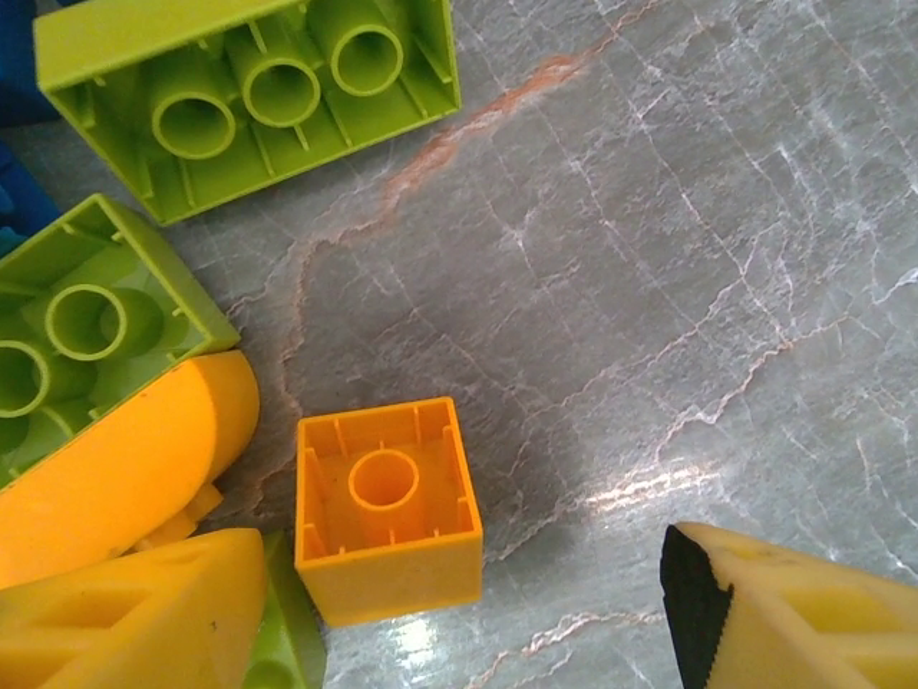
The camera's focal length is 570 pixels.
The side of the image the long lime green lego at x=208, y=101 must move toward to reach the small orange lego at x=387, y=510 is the right.
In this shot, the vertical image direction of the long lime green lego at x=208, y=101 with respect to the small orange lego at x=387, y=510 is up.
